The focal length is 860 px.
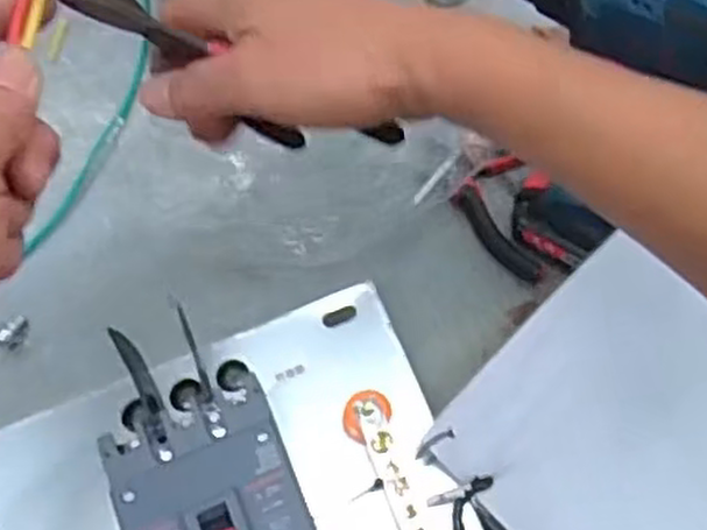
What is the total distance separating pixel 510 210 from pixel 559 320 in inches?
3.67

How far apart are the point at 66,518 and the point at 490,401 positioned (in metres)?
0.221

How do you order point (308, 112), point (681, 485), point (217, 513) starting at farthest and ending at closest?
point (681, 485) → point (217, 513) → point (308, 112)

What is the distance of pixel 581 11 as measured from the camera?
1.250ft

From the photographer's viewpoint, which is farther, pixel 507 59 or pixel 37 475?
pixel 37 475

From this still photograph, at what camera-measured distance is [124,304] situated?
546 mm

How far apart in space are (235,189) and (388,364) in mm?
149

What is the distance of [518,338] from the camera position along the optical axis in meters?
0.459

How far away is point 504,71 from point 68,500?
31.5 centimetres

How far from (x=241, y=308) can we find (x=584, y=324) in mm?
207

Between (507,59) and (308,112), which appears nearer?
(507,59)

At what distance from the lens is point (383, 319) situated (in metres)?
0.493

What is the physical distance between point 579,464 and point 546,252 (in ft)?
0.458

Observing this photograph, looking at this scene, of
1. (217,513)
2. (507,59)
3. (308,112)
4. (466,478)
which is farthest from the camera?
(466,478)

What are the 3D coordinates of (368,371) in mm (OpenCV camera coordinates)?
(10, 58, 486)

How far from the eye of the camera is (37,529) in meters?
0.464

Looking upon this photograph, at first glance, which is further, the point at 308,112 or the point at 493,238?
the point at 493,238

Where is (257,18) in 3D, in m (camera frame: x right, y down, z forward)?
(-0.037, -0.097, 0.339)

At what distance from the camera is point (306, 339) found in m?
0.489

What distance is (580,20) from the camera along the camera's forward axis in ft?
1.263

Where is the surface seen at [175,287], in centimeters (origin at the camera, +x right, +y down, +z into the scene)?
(-10.5, 1.2, 54.5)

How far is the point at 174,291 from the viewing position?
1.787 ft

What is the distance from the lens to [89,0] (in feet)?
1.149
